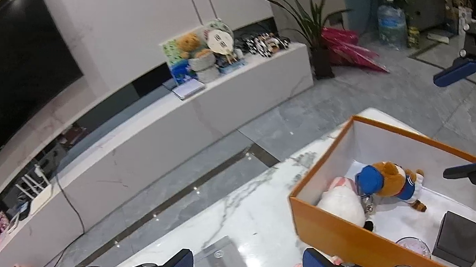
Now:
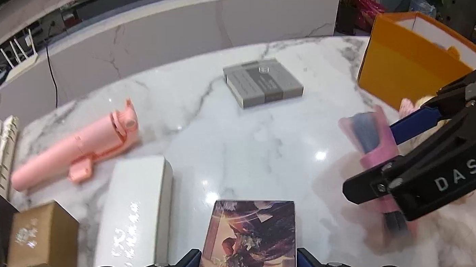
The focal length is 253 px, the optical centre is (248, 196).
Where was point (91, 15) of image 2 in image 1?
[87, 135]
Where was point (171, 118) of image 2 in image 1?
out of view
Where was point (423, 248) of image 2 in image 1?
out of view
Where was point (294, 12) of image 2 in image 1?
[268, 81]
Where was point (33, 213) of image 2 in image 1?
out of view
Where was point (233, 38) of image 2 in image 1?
[221, 127]
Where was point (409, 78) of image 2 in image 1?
[334, 240]
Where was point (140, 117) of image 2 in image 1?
out of view
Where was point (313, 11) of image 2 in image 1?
[286, 72]
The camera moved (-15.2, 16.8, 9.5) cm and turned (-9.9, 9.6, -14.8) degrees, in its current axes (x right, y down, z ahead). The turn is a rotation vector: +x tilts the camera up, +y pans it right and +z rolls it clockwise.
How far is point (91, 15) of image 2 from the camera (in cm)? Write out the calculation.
Same point in image 1: (87, 135)
Lens distortion: too large to triangulate
Depth ≈ 90.5 cm
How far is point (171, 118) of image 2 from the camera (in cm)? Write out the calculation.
Same point in image 1: out of view, so can't triangulate
Depth ≈ 27.9 cm
